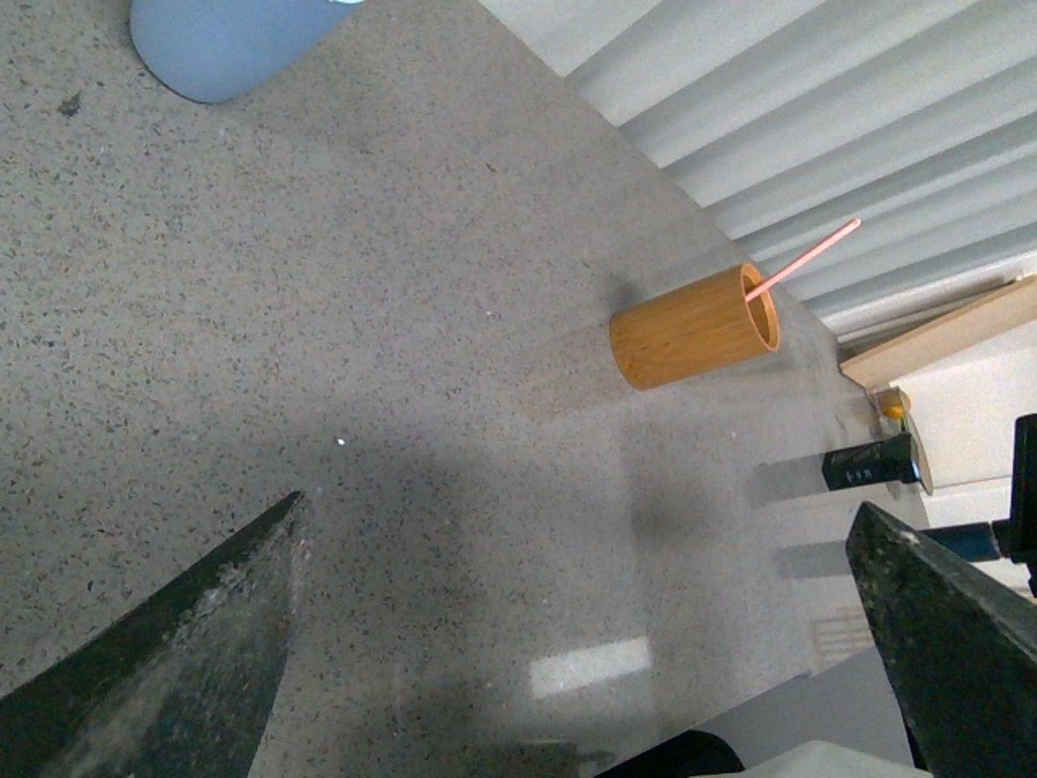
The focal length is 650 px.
Query: Which way, right or left, should you tell someone standing in front of the camera and facing it to turn so the tan wooden holder at pixel column 700, row 328 is straight ahead?
Result: Left
Query: Would rotating the camera to the right push the tan wooden holder at pixel column 700, row 328 further from the centre of view?
Result: No
Query: If the wooden board at pixel column 998, row 312 must end up exactly halfway across the photo, which way does it travel, right or left?
Result: Left
